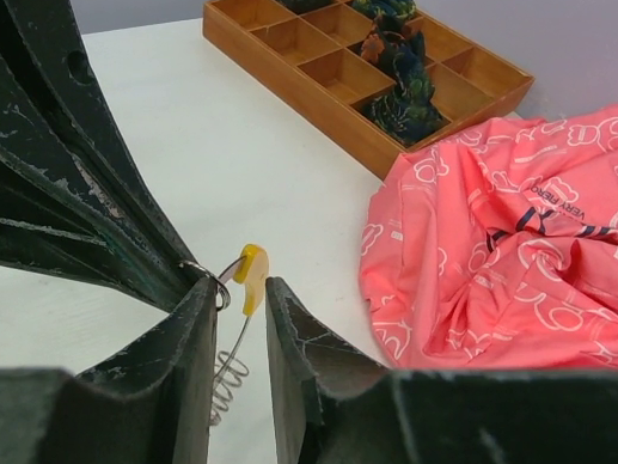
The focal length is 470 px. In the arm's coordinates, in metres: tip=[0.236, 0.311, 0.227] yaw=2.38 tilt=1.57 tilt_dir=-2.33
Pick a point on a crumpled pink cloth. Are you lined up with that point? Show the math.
Crumpled pink cloth: at (511, 255)
Going straight down, the gripper lands at: (208, 457)
Offset right in the picture ≈ 0.218 m
Offset up in the picture ≈ 0.126 m
Picture right, in the arm's axes = (cos(yaw), sin(yaw)) = (cos(2.38), sin(2.38)) = (-0.724, 0.690)
Picture up, in the arm's axes = (-sin(yaw), cos(yaw)) = (-0.690, -0.724)
Move = offset right × picture right + offset up × picture up = 0.218 × (-0.724, 0.690) + 0.126 × (-0.690, -0.724) = (-0.245, 0.059) m
Goal = tip + move = (0.236, 0.311) + (-0.245, 0.059) = (-0.009, 0.370) m
Length of the move = √((-0.245)² + 0.059²) = 0.252 m
Lined up (within 0.02 m)? 0.252 ≥ 0.02, so no
